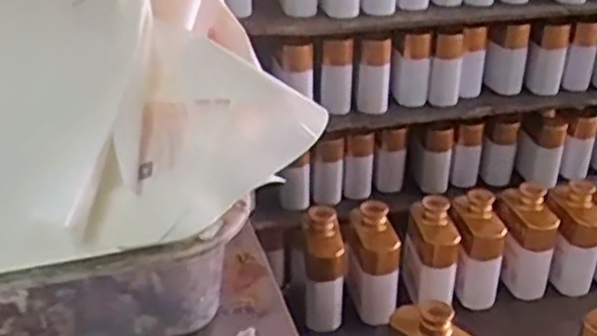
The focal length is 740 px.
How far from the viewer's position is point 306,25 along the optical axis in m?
1.24

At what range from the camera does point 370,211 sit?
1013 millimetres

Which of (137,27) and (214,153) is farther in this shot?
(137,27)

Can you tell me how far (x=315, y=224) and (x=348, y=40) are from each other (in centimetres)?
38.1

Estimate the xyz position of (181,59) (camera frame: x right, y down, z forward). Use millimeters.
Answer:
(-86, -80, 560)

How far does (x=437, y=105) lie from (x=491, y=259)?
1.308ft

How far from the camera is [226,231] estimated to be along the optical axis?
0.48 m

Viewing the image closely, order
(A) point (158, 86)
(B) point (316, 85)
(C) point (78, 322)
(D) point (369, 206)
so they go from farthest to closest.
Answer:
(B) point (316, 85) → (D) point (369, 206) → (A) point (158, 86) → (C) point (78, 322)

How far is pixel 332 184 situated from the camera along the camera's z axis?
1.34 m

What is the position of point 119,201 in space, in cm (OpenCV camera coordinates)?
(-12.6, 2.4, 53.1)

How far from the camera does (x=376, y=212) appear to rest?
101.2cm

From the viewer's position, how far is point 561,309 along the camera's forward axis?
108.0 cm

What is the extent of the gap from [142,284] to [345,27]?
81.5 centimetres

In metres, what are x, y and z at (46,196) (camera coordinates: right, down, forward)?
(-0.178, 0.021, 0.535)

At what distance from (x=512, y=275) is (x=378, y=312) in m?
0.23

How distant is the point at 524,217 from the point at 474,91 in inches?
14.50

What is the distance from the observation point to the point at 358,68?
127.4 centimetres

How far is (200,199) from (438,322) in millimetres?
411

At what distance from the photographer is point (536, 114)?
134.5cm

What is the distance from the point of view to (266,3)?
53.50 inches

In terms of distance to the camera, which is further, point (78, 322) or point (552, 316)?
point (552, 316)

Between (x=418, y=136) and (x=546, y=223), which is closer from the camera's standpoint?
(x=546, y=223)

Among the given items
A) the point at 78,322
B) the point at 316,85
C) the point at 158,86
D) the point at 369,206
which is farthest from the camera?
the point at 316,85
